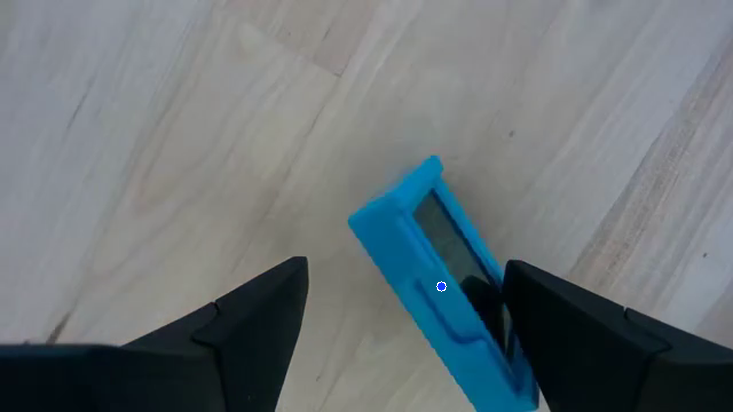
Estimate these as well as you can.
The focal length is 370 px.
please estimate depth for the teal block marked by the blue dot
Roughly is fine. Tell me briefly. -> 9 centimeters.
